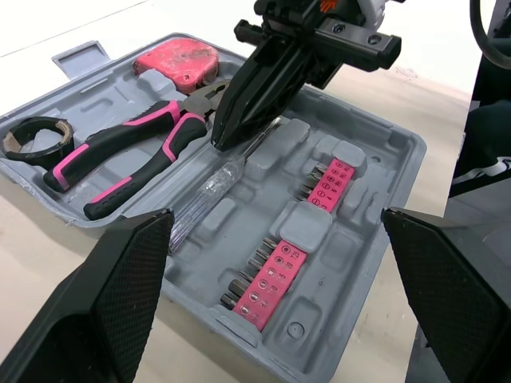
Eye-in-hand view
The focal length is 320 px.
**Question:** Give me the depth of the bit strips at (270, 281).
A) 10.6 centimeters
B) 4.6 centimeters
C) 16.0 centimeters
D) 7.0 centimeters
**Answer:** C

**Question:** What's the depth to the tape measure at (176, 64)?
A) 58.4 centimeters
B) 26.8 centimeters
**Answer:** B

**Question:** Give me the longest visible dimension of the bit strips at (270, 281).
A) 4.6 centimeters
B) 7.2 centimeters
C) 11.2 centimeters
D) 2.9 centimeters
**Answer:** A

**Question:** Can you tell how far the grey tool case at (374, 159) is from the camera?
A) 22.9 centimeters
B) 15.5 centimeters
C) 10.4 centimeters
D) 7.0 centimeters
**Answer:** A

